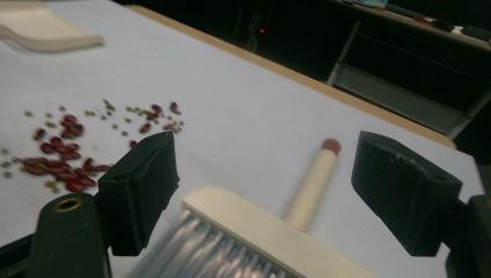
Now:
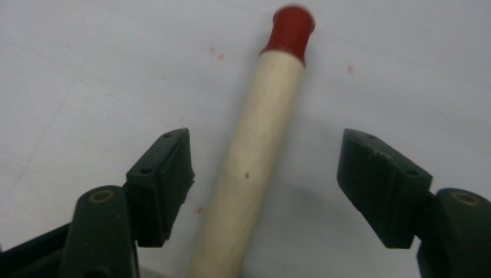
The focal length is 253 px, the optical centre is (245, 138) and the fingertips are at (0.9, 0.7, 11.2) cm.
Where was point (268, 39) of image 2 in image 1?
[321, 147]
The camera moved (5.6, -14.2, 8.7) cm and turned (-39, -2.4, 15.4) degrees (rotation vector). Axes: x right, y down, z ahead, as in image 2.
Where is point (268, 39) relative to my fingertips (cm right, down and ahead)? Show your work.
Same point in image 1: (321, 147)
Lens distortion: small
Without the rotation = (321, 147) rotated by (39, 2.4, -15.4) degrees = (328, -84)
Parallax in y = -84 - 39 = -123 px
Pixels from centre = -84 - 138 = -222 px
Depth = (focal length · move down - pixels from centre · move ahead) / parallax = (253 · (-14.2) - (-222) · 8.7) / (-123) = (-3592.6 - (-1931.4)) / (-123) = -1661.2 / (-123) = 13.5 cm
Right of the camera = (x - centre x) · depth / focal length = (268 - 245) · 13.5 / 253 = 1.2 cm
Down from the camera = (y - centre y) · depth / focal length = (39 - 138) · 13.5 / 253 = -5.3 cm
Offset = (right, down, depth) - fingertips = (1.2, -5.3, 13.5) - (0.9, 0.7, 11.2) = (0.3, -6.0, 2.3) cm
If I closed now, would that point be between the fingertips? no
